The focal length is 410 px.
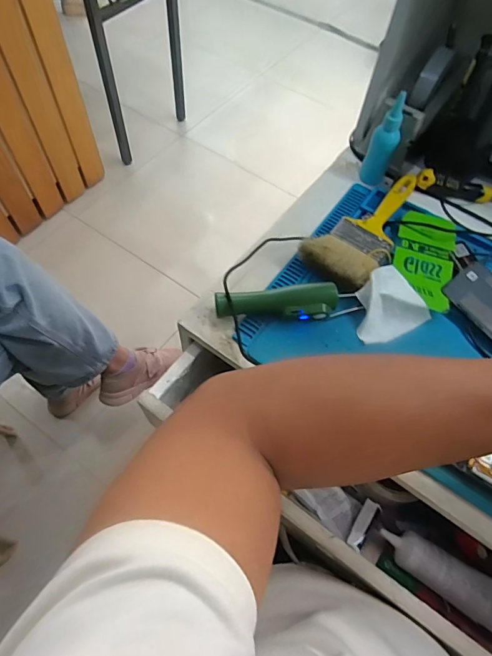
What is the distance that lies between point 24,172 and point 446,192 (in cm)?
126.1

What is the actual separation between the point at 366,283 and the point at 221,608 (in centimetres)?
36.5

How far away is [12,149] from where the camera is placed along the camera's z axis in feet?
4.01

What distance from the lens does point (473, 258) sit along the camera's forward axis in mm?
505

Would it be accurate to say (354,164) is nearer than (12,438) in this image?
Yes

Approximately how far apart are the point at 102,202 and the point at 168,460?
5.202 feet

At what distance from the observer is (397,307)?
0.47 meters

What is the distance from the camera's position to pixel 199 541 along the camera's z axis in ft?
0.64

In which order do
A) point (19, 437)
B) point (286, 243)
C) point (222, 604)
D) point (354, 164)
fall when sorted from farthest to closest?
point (19, 437) → point (354, 164) → point (286, 243) → point (222, 604)

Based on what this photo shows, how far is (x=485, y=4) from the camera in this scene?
0.56 m

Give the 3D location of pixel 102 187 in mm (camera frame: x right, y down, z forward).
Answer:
(-574, -559, 1616)

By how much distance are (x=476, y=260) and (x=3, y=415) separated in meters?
1.14

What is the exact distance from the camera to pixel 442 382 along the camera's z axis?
0.27 meters

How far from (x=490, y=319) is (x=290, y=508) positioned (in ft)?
1.01

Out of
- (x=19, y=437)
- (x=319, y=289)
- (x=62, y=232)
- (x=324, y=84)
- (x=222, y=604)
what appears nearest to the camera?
(x=222, y=604)

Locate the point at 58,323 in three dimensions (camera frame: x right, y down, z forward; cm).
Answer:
(-35.4, -0.8, 76.4)

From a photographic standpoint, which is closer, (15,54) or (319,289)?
(319,289)

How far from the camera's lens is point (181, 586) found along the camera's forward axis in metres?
0.17

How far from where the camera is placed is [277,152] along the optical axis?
1796mm

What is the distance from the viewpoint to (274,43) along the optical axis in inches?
85.89

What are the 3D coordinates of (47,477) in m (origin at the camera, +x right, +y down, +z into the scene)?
(-0.533, 0.401, 1.087)

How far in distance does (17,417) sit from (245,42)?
213.3cm

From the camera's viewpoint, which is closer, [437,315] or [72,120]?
[437,315]
